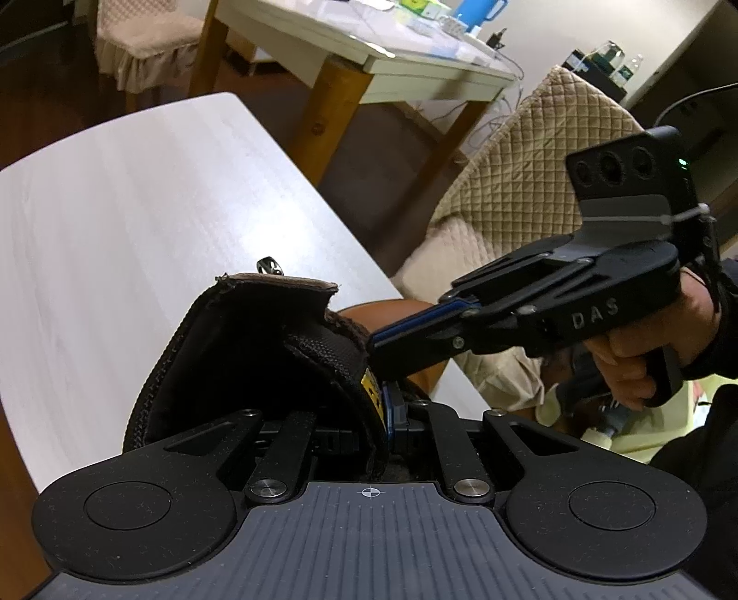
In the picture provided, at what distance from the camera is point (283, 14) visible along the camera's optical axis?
0.49 metres

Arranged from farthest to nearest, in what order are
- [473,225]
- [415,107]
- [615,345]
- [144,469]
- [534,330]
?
[415,107] > [473,225] > [615,345] > [534,330] > [144,469]

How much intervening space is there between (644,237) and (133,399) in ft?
1.08

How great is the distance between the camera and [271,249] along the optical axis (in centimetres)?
30.6

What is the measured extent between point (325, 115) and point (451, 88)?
45.5 cm

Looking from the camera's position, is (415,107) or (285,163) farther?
(415,107)

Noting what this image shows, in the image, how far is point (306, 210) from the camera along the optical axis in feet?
1.13

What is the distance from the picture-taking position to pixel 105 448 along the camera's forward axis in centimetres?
17.4

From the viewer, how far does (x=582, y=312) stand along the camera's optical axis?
0.352 ft

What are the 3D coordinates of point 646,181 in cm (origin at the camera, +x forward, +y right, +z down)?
(11.9, 13.4, -5.9)

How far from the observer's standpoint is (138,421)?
91mm

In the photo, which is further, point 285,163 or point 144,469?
point 285,163

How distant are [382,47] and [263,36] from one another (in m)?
0.31

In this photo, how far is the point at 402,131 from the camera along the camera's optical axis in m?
1.81

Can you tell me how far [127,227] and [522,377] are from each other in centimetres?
74.9

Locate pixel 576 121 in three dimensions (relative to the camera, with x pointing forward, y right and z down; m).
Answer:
(0.615, 0.481, -0.426)

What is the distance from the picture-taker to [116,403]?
0.630 feet

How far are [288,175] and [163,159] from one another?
0.472ft

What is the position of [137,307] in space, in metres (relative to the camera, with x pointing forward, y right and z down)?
(0.229, -0.185, 0.002)

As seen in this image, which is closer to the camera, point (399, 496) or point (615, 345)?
point (399, 496)

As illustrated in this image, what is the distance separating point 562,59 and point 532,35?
18.7cm

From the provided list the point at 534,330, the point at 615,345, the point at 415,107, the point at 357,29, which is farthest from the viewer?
the point at 415,107

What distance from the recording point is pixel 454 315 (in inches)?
5.54
